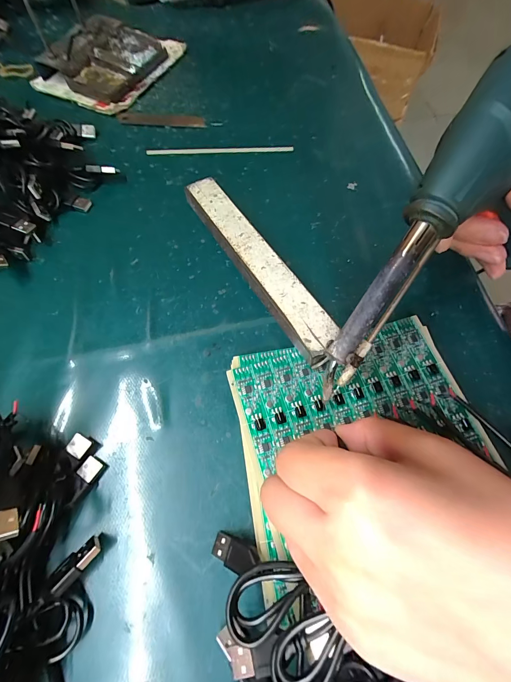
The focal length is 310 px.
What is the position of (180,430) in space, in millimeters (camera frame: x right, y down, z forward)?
(-51, 61, 209)

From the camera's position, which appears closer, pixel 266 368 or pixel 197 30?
pixel 266 368

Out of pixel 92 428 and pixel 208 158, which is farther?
pixel 208 158

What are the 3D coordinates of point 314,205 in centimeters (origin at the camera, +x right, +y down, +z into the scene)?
(5.6, -12.8, 28.9)

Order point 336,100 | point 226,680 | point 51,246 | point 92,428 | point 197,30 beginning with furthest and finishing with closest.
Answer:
point 197,30, point 336,100, point 51,246, point 92,428, point 226,680

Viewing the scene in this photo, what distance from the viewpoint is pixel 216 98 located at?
0.356m

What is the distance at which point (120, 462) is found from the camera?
0.202m

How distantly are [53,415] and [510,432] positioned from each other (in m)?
0.308

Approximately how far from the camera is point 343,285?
0.255 metres

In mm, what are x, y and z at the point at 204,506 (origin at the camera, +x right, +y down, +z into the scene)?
(-32, 103, 191)

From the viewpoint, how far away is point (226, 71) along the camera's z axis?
37.7 cm

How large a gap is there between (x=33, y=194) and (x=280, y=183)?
219mm

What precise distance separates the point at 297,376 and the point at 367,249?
14.2 cm

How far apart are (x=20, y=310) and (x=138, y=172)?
172mm

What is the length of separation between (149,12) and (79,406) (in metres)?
0.557

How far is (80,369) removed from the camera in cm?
22.4

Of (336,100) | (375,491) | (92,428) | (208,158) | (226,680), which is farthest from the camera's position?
(336,100)

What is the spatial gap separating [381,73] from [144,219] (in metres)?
1.021

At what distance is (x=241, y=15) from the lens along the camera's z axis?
1.389 feet

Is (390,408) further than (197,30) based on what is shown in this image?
No

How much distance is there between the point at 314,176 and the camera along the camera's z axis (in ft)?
1.000

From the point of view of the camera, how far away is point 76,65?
346 millimetres

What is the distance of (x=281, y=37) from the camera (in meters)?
0.402
